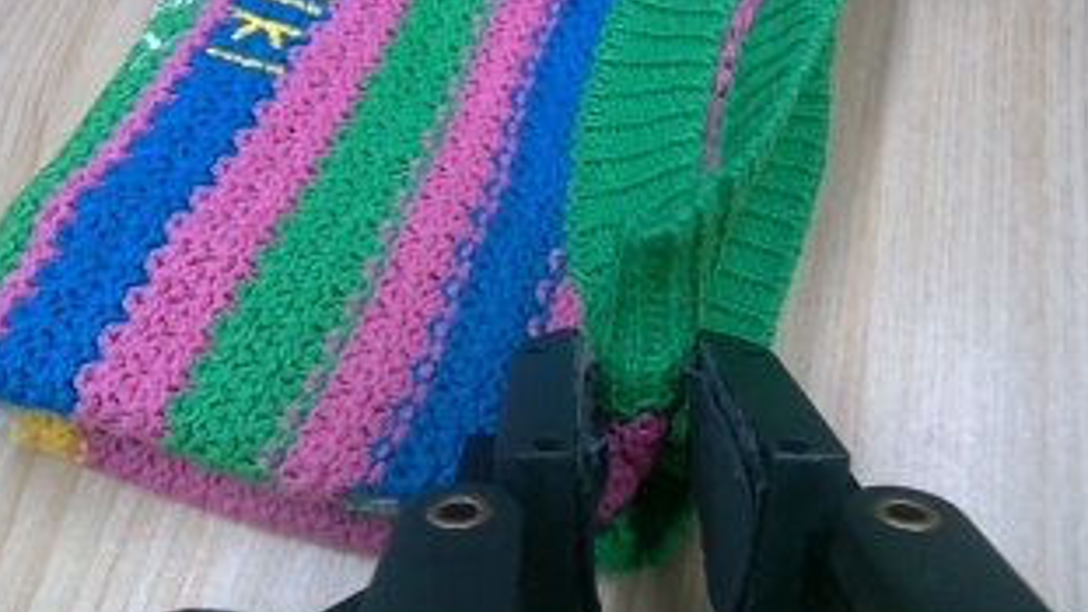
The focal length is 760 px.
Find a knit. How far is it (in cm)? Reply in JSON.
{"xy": [376, 180], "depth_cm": 13.4}
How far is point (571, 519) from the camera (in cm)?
7.7
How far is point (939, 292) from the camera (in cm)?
12.3
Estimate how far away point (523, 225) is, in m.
0.119
